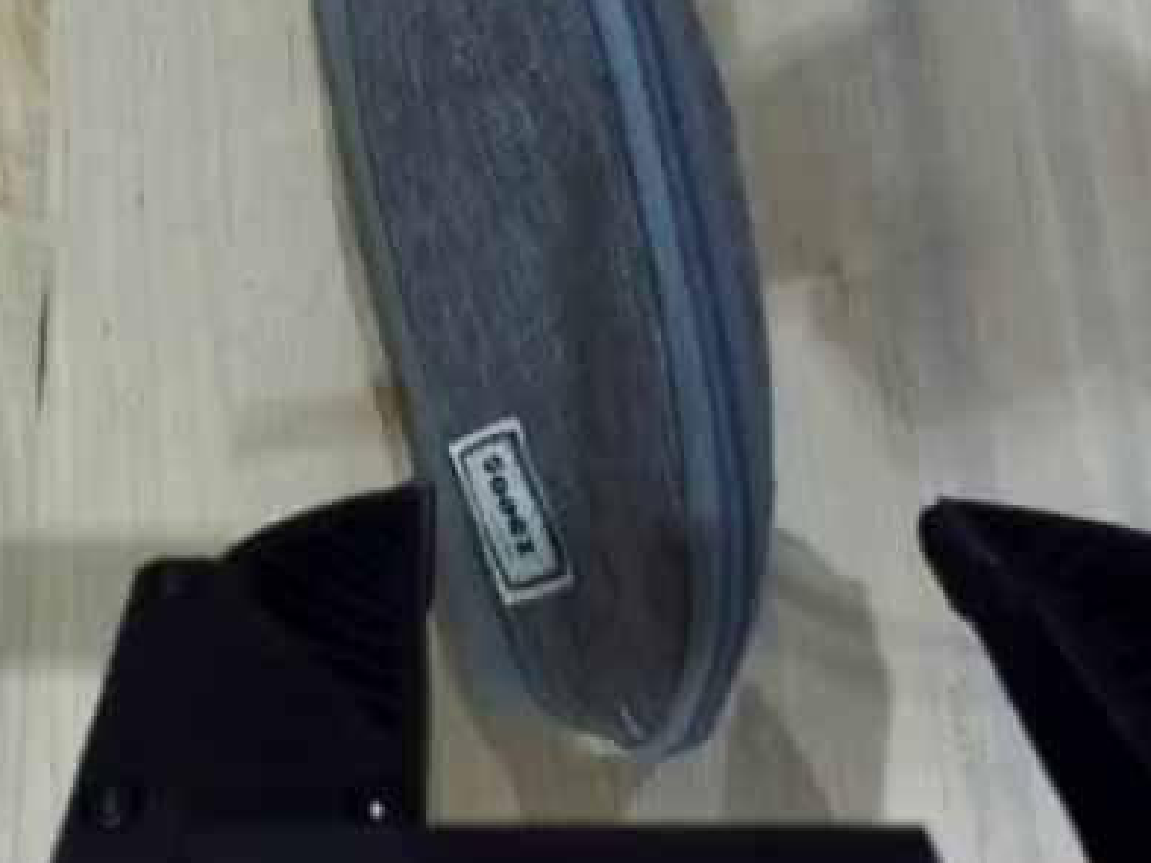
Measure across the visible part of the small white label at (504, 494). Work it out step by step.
Real size ≈ 3.7 cm
Edges: (483, 429), (539, 596)
Size in pixels = √((539 - 483)² + (596 - 429)²) = 176 px
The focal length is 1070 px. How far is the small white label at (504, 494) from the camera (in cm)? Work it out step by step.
Depth = focal length × real size / size in pixels = 1070 × 3.7 / 176 = 22.5 cm
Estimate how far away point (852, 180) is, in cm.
31.0
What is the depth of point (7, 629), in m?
0.25
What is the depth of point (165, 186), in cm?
27.7
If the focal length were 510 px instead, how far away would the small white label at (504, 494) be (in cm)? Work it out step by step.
Depth = focal length × real size / size in pixels = 510 × 3.7 / 176 = 10.7 cm
